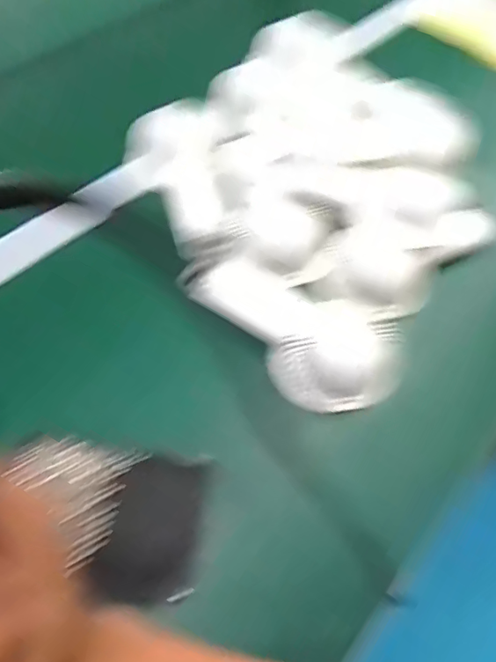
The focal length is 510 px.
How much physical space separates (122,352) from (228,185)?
0.24 m

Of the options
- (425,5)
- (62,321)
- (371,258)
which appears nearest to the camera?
(371,258)

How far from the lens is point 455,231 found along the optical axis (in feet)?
1.53

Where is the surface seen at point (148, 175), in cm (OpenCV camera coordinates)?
(-10.0, -15.6, 51.3)

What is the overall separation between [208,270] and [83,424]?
0.950 feet

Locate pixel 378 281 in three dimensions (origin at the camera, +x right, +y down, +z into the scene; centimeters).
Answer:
(11.8, -4.5, 46.1)

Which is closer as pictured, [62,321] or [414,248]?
[414,248]

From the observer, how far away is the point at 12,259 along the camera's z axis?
0.51 meters

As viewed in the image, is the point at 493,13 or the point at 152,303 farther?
the point at 493,13

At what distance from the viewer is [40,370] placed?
548 mm

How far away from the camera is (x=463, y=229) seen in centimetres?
46.8

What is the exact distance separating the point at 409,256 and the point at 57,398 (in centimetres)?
40.8

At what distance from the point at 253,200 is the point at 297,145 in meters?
0.07

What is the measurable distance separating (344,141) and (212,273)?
181 mm

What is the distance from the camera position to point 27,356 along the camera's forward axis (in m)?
0.53

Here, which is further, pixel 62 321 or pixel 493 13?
pixel 493 13

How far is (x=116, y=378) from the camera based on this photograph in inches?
24.25

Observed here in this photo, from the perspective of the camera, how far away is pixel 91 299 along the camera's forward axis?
1.717 feet

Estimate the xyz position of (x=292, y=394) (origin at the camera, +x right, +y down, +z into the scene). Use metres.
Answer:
(0.036, 0.051, 0.413)

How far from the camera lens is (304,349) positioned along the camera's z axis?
16.00 inches

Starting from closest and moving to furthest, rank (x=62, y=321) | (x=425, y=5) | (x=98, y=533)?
(x=98, y=533), (x=62, y=321), (x=425, y=5)

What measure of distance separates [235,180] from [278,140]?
5.5 cm

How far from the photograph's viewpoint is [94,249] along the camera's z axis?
1.560ft
